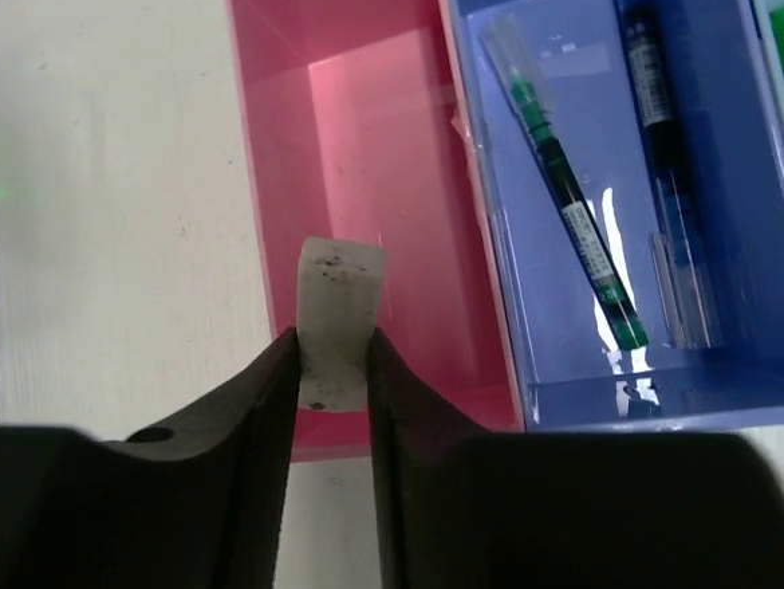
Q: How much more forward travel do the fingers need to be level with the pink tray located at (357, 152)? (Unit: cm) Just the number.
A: 11.4
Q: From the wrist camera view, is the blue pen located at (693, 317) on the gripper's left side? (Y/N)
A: N
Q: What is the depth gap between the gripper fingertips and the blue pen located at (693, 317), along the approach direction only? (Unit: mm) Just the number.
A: 30
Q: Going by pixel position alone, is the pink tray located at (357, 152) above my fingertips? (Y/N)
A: Y
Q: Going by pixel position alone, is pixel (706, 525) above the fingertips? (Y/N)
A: N
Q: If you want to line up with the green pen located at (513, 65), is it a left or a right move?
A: right
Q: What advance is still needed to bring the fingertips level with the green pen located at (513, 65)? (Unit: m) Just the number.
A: 0.125
